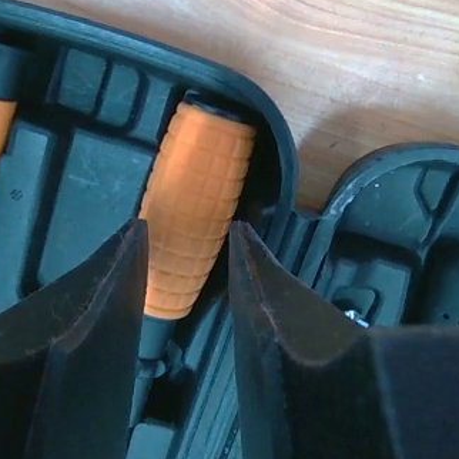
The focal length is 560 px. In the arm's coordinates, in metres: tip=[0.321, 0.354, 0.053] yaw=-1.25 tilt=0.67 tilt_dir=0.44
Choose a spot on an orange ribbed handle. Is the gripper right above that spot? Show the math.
Orange ribbed handle: at (197, 177)
Where the gripper would land: (188, 233)
Gap right in the picture ≈ 0.002 m
Gap up in the picture ≈ 0.016 m
Picture right, in the arm's axes = (cos(yaw), sin(yaw)) = (cos(-1.25), sin(-1.25)) = (0.315, -0.949)
Picture up, in the arm's axes = (-sin(yaw), cos(yaw)) = (0.949, 0.315)
Move = gap right × picture right + gap up × picture up = 0.002 × (0.315, -0.949) + 0.016 × (0.949, 0.315) = (0.016, 0.003) m
New position = tip + move = (0.321, 0.354) + (0.016, 0.003) = (0.337, 0.357) m
Distance to move = √(0.016² + 0.003²) = 0.016 m
Lined up (within 0.02 m)? 0.016 < 0.02, so yes
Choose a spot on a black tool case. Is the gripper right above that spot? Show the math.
Black tool case: at (432, 234)
Where the gripper would land: (188, 233)
Gap right in the picture ≈ 0.073 m
Gap up in the picture ≈ -0.006 m
Picture right, in the arm's axes = (cos(yaw), sin(yaw)) = (cos(-1.25), sin(-1.25)) = (0.315, -0.949)
Picture up, in the arm's axes = (-sin(yaw), cos(yaw)) = (0.949, 0.315)
Move = gap right × picture right + gap up × picture up = 0.073 × (0.315, -0.949) + (-0.006) × (0.949, 0.315) = (0.017, -0.071) m
New position = tip + move = (0.321, 0.354) + (0.017, -0.071) = (0.338, 0.283) m
Distance to move = √(0.017² + (-0.071)²) = 0.073 m
Lined up (within 0.02 m)? 0.073 ≥ 0.02, so no
